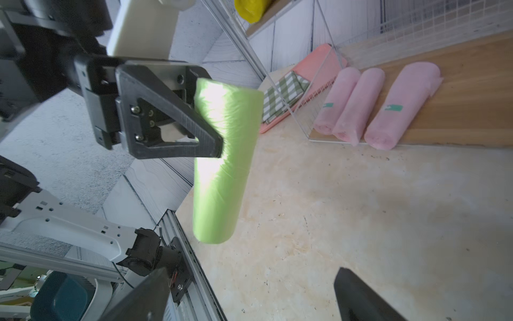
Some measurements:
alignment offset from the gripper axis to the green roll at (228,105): left 2 cm / up 7 cm
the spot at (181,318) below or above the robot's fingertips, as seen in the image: below
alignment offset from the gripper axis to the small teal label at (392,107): right 20 cm / up 5 cm
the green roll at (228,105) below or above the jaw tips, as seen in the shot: above
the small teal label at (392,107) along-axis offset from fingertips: 21 cm
